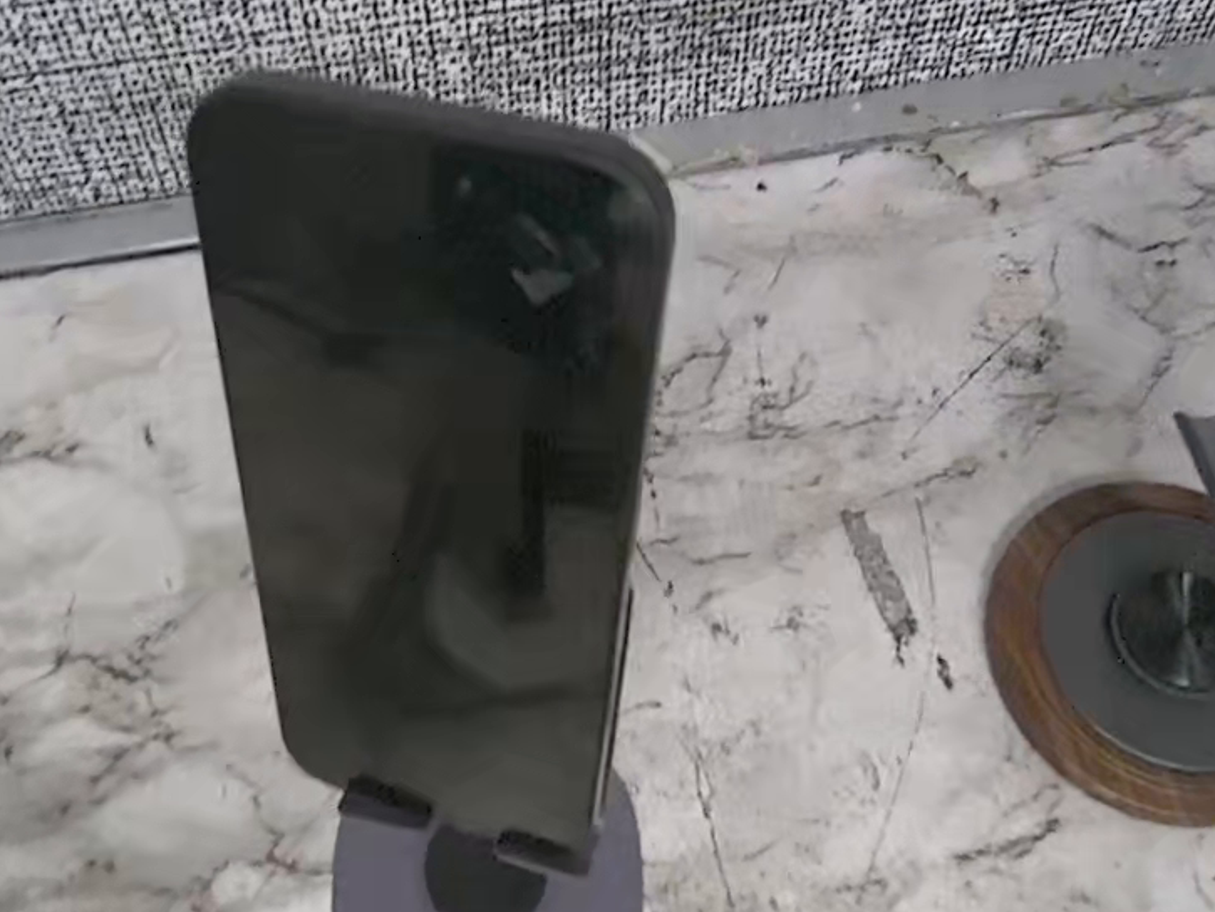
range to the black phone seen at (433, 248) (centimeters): 16
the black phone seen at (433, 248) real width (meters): 0.07
